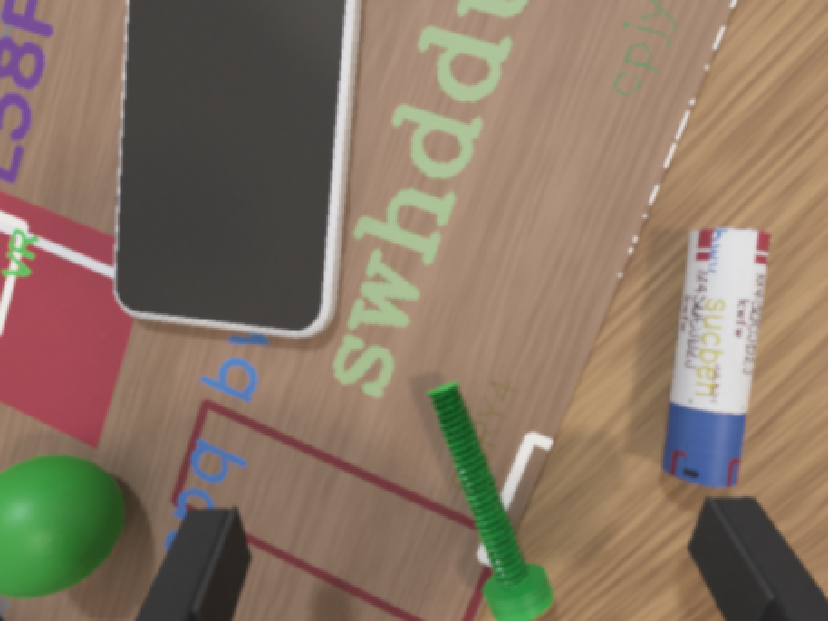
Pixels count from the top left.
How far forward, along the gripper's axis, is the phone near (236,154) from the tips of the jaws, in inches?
3 in
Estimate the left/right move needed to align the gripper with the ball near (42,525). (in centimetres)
left 12 cm
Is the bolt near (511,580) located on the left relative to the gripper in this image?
no
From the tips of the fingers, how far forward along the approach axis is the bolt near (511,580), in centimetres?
1 cm
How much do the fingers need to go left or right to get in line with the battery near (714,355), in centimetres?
right 6 cm
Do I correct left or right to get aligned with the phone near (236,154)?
left
